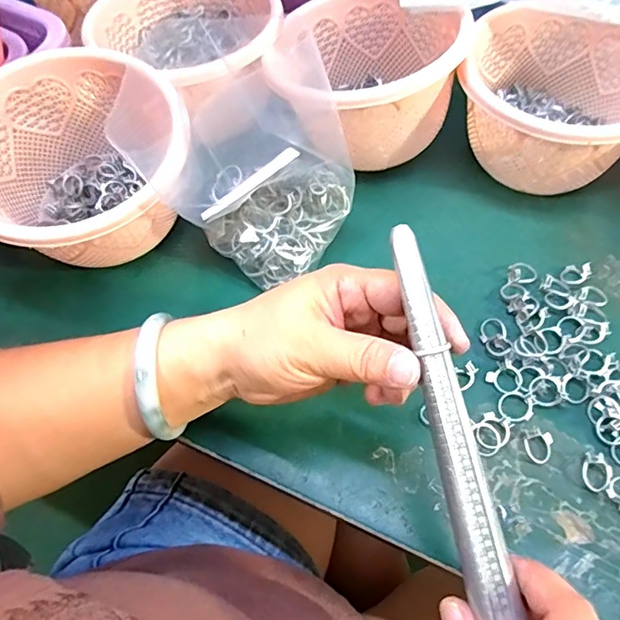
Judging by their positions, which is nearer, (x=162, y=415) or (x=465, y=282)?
(x=162, y=415)

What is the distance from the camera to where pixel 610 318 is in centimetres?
33.7

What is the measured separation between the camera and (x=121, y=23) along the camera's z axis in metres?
0.436

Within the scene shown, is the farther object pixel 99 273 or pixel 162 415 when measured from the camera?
pixel 99 273

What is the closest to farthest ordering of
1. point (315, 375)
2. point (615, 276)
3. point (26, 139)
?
point (315, 375) < point (615, 276) < point (26, 139)

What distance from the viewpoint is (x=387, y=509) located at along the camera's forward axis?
11.37 inches

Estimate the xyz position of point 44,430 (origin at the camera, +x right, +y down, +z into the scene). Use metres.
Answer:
(-0.133, 0.061, 0.262)

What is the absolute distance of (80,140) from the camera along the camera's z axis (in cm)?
41.1

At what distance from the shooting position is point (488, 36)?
380 mm

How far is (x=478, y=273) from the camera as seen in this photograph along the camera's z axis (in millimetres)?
365

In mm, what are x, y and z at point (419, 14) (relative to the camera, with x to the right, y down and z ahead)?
(88, -237, 405)

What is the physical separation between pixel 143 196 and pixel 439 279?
0.206 m

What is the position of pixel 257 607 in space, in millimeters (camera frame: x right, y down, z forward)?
(-32, 185, 315)

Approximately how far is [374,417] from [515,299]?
0.427 ft

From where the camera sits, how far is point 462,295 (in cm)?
35.5

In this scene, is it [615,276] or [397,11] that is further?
[397,11]

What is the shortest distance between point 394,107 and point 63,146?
0.259m

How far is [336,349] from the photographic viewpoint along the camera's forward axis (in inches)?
9.03

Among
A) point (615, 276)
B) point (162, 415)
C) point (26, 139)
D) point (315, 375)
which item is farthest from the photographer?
point (26, 139)

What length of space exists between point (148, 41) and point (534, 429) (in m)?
0.437

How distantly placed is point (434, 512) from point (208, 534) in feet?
0.667

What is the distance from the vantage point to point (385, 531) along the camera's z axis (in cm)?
28.4

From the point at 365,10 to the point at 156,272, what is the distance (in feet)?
0.894
